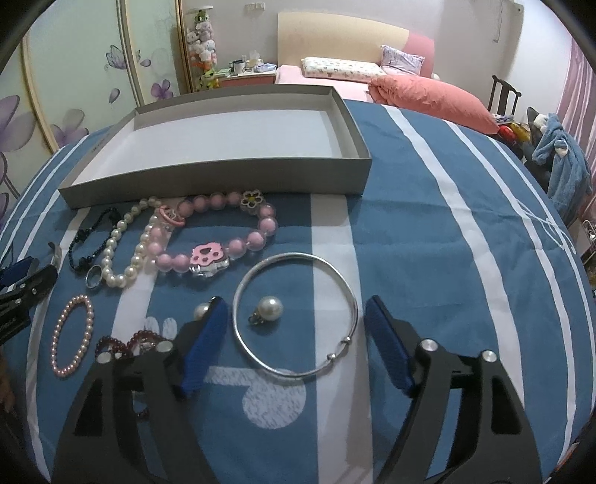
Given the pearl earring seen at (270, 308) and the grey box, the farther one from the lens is the grey box.
